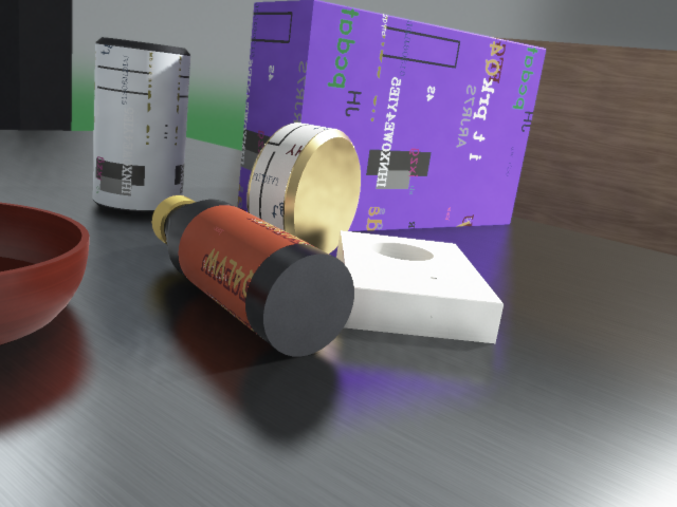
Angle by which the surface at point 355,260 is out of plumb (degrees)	90 deg
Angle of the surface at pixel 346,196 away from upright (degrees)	0 deg
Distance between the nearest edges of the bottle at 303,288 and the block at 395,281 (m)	0.012 meters
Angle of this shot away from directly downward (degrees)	74 deg
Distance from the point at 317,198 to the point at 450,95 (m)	0.193 meters
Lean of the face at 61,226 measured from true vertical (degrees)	2 deg
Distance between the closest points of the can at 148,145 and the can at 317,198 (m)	0.105 meters
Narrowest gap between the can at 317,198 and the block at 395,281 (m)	0.005 meters
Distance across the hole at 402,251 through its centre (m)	0.038 meters
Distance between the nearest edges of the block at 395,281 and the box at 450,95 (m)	0.066 meters
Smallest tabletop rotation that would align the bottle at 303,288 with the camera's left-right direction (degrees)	54 deg
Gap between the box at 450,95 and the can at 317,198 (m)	0.018 meters
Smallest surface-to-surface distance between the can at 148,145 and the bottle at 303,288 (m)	0.095 meters
